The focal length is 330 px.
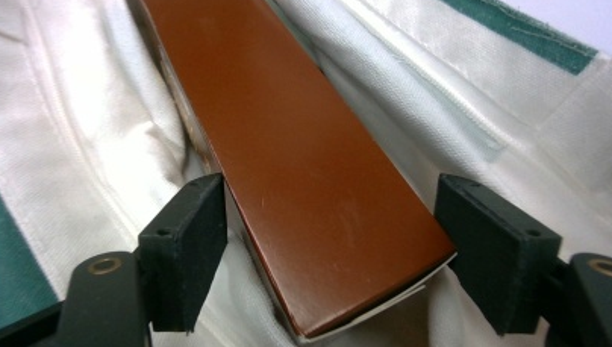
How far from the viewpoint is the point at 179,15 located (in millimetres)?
148

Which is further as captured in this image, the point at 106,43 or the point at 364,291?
the point at 106,43

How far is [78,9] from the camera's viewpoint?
0.610 feet

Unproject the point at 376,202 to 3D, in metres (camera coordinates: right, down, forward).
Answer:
(0.019, 0.008, 0.090)

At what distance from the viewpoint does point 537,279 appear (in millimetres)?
67

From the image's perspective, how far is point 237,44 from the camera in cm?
13.5

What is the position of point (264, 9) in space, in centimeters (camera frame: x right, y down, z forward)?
(-1.9, -7.7, 15.4)

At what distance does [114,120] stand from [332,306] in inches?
5.45

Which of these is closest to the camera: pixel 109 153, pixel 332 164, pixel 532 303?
pixel 532 303

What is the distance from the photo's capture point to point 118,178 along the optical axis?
14.5 cm

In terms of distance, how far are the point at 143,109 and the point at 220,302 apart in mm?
104

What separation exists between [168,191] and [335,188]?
0.076 metres

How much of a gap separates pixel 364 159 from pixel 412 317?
0.193 feet

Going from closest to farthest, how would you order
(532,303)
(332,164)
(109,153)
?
(532,303) → (332,164) → (109,153)

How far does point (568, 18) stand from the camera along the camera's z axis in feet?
0.756

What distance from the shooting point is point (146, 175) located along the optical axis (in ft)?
0.469

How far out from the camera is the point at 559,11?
23.5 cm

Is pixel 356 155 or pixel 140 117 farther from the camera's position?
pixel 140 117

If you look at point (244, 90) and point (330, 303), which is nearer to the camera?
point (330, 303)

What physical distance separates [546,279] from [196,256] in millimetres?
73

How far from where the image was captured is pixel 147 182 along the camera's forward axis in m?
0.141

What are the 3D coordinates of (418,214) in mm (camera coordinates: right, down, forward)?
(30, 11, 89)
